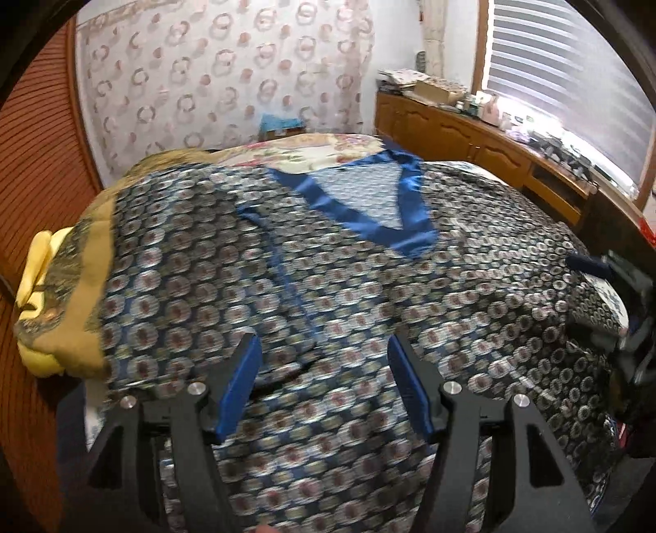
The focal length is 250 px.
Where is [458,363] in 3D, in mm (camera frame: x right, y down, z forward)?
(96, 66, 155)

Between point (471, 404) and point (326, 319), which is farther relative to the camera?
point (326, 319)

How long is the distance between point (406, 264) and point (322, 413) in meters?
0.142

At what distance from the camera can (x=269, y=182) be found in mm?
301

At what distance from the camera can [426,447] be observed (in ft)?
0.357

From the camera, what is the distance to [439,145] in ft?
4.762

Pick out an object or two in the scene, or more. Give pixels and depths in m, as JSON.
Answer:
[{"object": "patterned garment", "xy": [328, 287], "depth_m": 0.203}, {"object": "bed", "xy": [328, 148], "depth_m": 1.185}]

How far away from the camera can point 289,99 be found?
1631 mm

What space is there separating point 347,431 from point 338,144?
1.348 meters

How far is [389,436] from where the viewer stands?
0.120m

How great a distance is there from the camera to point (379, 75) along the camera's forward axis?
166.8 cm

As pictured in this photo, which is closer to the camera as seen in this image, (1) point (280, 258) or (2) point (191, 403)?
(2) point (191, 403)

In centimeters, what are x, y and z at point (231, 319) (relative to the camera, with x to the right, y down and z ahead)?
(-6.7, 3.4, 16.8)

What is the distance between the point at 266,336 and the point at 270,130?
6.153 feet

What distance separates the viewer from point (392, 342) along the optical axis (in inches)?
4.25

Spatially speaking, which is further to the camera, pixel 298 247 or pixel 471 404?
pixel 298 247

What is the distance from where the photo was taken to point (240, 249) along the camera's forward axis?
0.216 m
